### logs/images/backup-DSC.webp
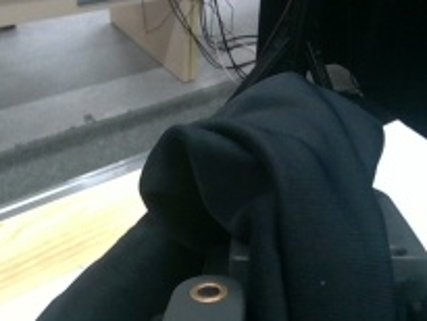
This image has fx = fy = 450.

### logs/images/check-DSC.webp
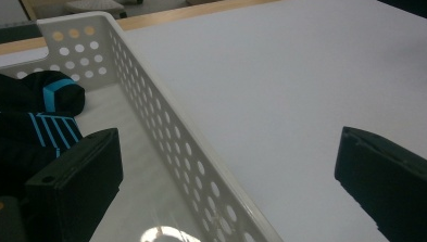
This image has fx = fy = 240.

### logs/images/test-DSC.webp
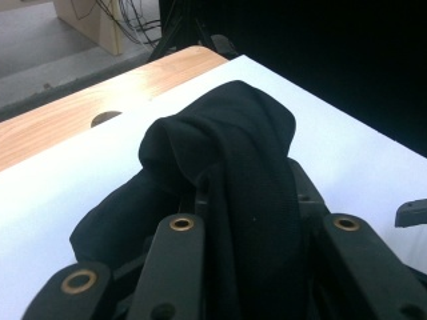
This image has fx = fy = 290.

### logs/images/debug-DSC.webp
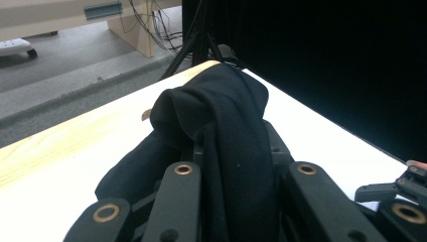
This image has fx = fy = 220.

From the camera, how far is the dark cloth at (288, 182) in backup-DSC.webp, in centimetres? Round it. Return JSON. {"value_cm": 8}
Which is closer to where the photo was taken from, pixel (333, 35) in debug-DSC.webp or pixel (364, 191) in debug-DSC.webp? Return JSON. {"value": "pixel (364, 191) in debug-DSC.webp"}
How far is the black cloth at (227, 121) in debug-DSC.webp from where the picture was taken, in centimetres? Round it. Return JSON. {"value_cm": 8}
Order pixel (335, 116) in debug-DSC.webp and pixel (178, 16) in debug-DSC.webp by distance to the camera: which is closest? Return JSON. {"value": "pixel (335, 116) in debug-DSC.webp"}
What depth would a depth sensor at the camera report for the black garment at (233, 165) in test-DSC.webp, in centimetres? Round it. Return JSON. {"value_cm": 8}
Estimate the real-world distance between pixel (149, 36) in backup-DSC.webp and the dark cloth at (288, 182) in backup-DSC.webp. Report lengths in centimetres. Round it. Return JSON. {"value_cm": 187}
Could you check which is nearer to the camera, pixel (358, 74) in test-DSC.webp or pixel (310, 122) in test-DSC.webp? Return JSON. {"value": "pixel (310, 122) in test-DSC.webp"}
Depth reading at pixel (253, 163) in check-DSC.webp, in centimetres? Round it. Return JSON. {"value_cm": 23}
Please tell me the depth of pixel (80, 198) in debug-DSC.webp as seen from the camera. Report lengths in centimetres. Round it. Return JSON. {"value_cm": 28}
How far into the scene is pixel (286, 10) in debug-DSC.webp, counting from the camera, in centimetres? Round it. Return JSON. {"value_cm": 107}
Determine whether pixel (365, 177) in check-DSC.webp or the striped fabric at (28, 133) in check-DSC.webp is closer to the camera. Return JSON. {"value": "pixel (365, 177) in check-DSC.webp"}
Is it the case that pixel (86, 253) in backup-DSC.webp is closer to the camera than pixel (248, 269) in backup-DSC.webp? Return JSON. {"value": false}
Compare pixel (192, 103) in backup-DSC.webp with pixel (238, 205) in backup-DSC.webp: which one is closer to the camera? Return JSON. {"value": "pixel (238, 205) in backup-DSC.webp"}
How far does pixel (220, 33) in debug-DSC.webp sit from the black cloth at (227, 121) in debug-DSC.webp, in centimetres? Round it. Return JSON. {"value_cm": 151}
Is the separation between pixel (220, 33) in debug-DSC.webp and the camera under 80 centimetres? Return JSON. {"value": false}
